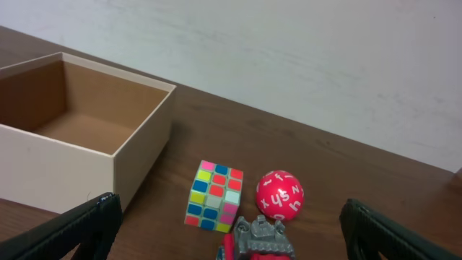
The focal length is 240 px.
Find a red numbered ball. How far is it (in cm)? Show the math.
Location: (281, 195)
Opposite edges: (255, 195), (302, 195)
Size in the image = 302 - 255 = 47 px
True size: about 5.9 cm
Distance from the camera = focal length * true size / size in the image = 240 * 5.9 / 47 = 30.1 cm
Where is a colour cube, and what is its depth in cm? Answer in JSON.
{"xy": [214, 195], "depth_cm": 25.1}
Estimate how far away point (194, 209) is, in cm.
26.1
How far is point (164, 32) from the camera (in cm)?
56.4
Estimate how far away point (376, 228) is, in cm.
7.3
